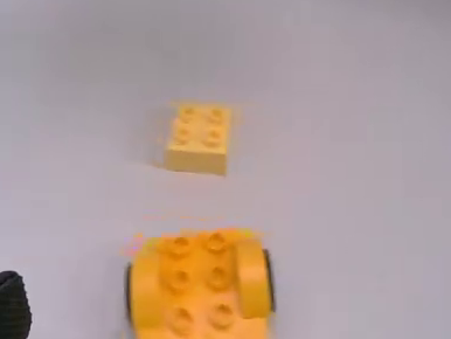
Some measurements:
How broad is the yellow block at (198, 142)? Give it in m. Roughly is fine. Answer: ~0.03 m
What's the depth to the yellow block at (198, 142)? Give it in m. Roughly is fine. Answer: ~0.25 m
